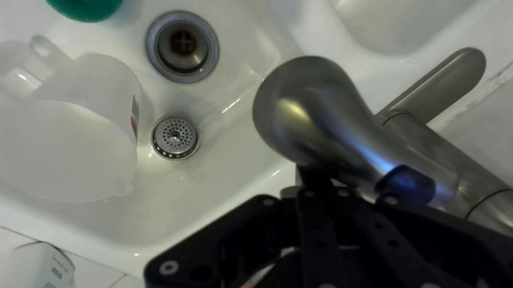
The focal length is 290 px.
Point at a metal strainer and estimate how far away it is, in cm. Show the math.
Position in the image: (175, 134)
Opposite edges: (151, 137), (197, 139)
Size in the image = √((197 - 151)² + (139 - 137)²) = 46 px
True size ≈ 8.0 cm
Depth = focal length × true size / size in the image = 290 × 8.0 / 46 = 50.4 cm
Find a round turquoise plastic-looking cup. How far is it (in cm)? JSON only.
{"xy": [88, 11], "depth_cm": 38.4}
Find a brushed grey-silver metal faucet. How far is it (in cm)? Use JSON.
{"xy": [318, 125], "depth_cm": 14.1}
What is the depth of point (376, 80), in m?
0.359
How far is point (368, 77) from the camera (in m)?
0.359
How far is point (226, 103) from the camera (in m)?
0.540
